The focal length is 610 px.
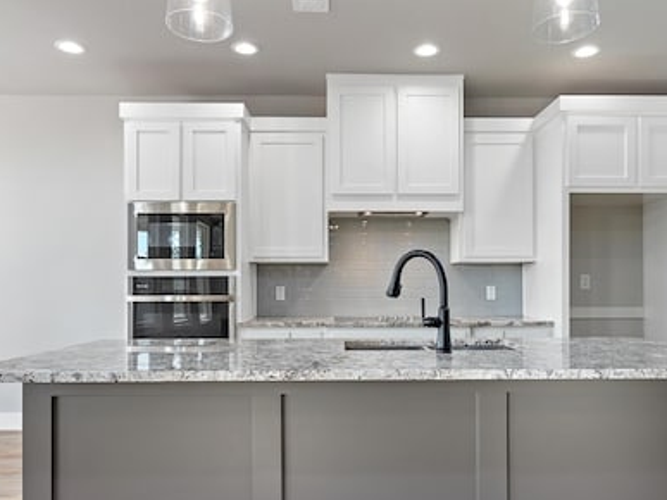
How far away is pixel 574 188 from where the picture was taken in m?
3.98

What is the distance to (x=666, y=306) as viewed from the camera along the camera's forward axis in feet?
14.2

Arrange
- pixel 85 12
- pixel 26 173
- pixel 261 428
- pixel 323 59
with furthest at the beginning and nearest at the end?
pixel 26 173 → pixel 323 59 → pixel 85 12 → pixel 261 428

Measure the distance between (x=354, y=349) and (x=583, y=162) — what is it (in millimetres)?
2326

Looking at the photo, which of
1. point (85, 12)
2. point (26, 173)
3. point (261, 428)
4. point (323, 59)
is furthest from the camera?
point (26, 173)

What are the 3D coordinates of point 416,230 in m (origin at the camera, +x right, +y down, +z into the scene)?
(0.67, -0.15, 4.88)

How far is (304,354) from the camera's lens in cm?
213

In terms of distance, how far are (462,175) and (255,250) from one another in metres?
1.58

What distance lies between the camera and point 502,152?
4.48m

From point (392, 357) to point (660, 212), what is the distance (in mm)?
3330

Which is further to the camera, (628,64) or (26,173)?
(26,173)

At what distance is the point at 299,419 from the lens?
1967 mm

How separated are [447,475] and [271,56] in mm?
3016

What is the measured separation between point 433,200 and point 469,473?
2.65m

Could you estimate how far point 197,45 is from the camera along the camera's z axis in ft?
12.9

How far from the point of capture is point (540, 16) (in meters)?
2.15

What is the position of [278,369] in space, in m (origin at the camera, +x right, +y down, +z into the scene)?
(-0.16, 0.35, 1.76)

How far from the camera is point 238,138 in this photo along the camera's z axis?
4.27 meters

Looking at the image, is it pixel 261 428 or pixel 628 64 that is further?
pixel 628 64

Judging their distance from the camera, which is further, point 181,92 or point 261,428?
point 181,92

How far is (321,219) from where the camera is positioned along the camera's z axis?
447 cm

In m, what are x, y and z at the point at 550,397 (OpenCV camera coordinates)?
(0.72, 0.49, 1.96)

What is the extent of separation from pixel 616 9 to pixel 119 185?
12.1 ft
